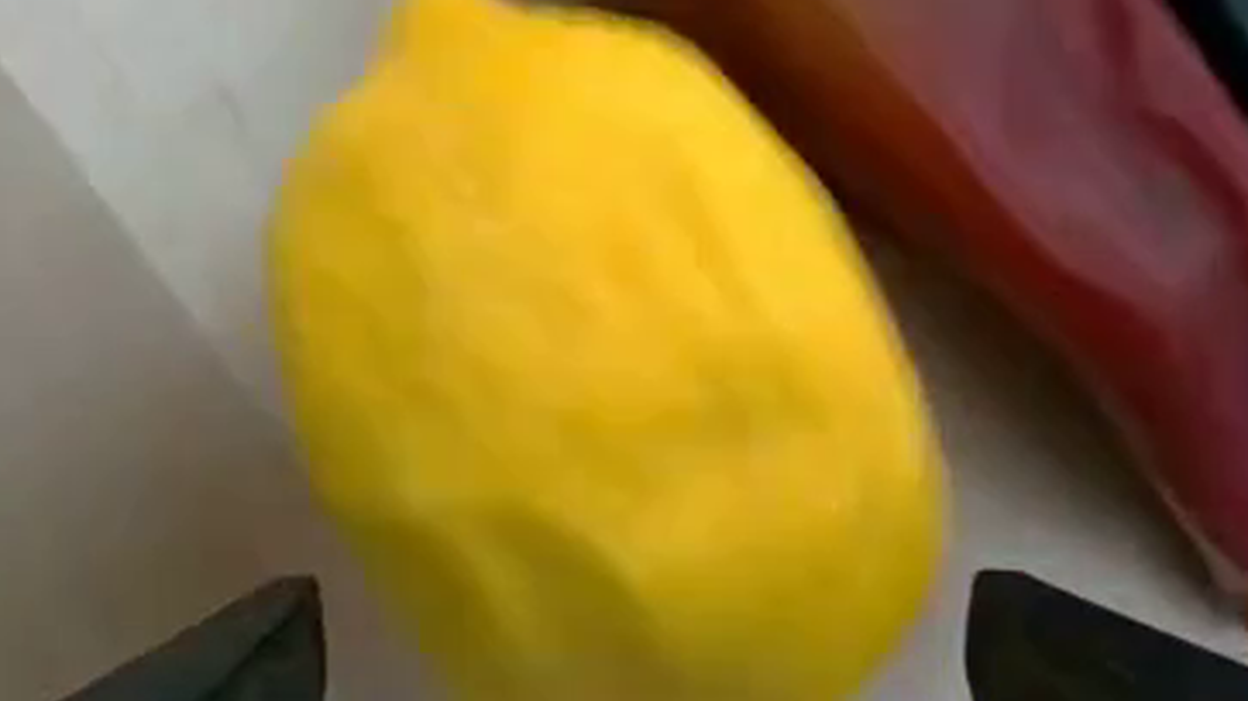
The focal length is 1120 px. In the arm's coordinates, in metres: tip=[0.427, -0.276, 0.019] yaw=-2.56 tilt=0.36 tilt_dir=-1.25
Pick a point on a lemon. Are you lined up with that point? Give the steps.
Lemon: at (599, 379)
Going straight down, the gripper lands at: (636, 635)
Error right in the image ≈ -0.009 m
Error up in the image ≈ 0.024 m
Image right, in the arm's axes = (cos(yaw), sin(yaw)) = (cos(-2.56), sin(-2.56)) = (-0.836, -0.549)
Image up, in the arm's axes = (-sin(yaw), cos(yaw)) = (0.549, -0.836)
Move = error right × image right + error up × image up = -0.009 × (-0.836, -0.549) + 0.024 × (0.549, -0.836) = (0.021, -0.015) m
Target = tip + move = (0.427, -0.276) + (0.021, -0.015) = (0.448, -0.291) m
Distance to move = √(0.021² + (-0.015)²) = 0.026 m
Lined up (within 0.02 m)? 0.026 ≥ 0.02, so no
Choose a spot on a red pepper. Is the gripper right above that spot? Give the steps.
Red pepper: at (1012, 207)
Going straight down, the gripper lands at: (636, 635)
Error right in the image ≈ 0.027 m
Error up in the image ≈ 0.039 m
Image right, in the arm's axes = (cos(yaw), sin(yaw)) = (cos(-2.56), sin(-2.56)) = (-0.836, -0.549)
Image up, in the arm's axes = (-sin(yaw), cos(yaw)) = (0.549, -0.836)
Move = error right × image right + error up × image up = 0.027 × (-0.836, -0.549) + 0.039 × (0.549, -0.836) = (-0.001, -0.047) m
Target = tip + move = (0.427, -0.276) + (-0.001, -0.047) = (0.426, -0.323) m
Distance to move = √((-0.001)² + (-0.047)²) = 0.047 m
Lined up (within 0.02 m)? 0.047 ≥ 0.02, so no
